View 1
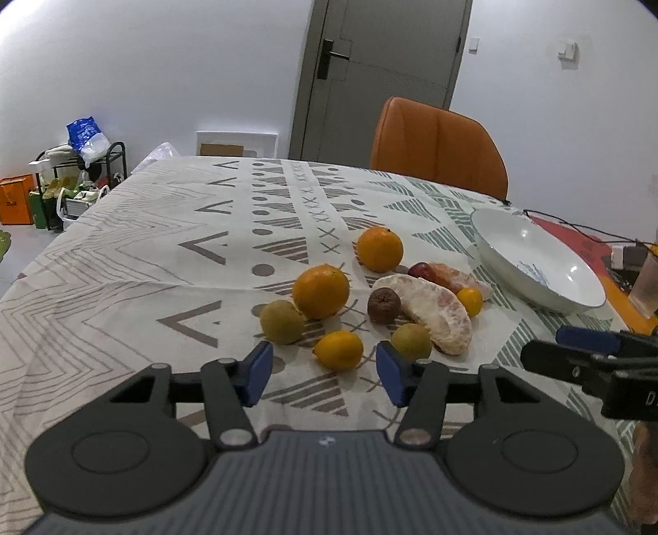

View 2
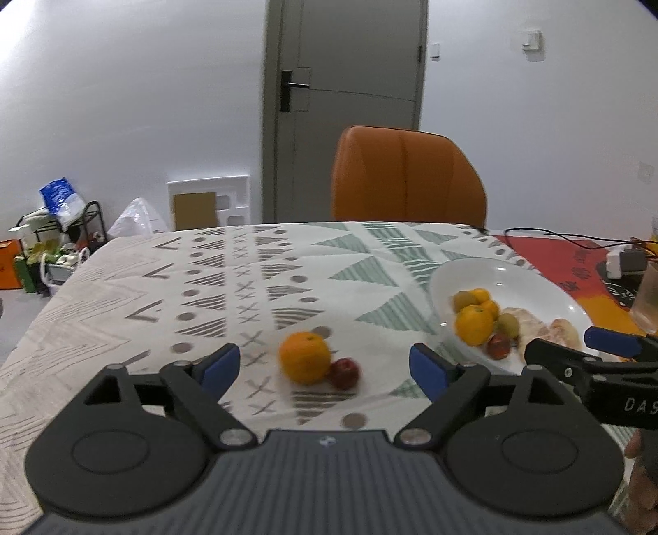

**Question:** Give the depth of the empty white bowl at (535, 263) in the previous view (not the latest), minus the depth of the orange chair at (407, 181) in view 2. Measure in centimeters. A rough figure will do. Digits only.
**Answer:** -44

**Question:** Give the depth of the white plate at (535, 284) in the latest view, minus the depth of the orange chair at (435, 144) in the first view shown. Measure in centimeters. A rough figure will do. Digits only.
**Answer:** -47

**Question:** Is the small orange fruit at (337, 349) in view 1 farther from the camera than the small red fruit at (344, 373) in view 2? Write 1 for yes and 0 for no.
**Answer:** 0

